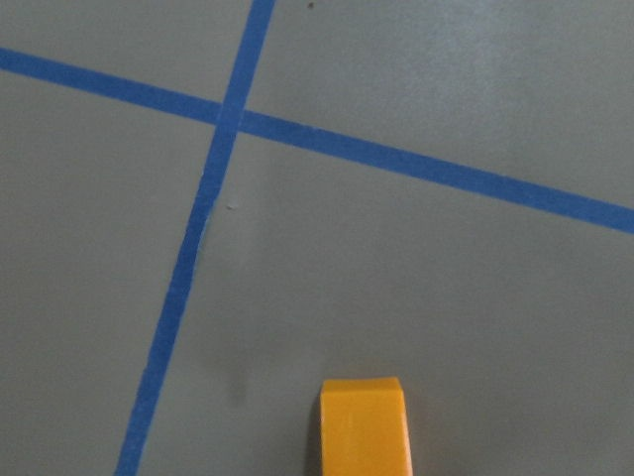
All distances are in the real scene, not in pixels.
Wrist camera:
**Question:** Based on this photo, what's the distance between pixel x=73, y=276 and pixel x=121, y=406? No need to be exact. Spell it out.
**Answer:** six centimetres

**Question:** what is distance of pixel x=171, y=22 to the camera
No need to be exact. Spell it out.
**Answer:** twenty centimetres

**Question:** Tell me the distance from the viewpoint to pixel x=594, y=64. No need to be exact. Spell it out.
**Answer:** nineteen centimetres

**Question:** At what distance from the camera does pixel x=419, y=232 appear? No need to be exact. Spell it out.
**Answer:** nineteen centimetres

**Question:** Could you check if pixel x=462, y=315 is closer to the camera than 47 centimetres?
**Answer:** yep

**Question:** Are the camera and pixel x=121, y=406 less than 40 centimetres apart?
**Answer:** yep

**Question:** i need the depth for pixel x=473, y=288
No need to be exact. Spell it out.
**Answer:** nineteen centimetres

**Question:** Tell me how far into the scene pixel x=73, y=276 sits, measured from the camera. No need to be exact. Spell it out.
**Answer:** twenty centimetres

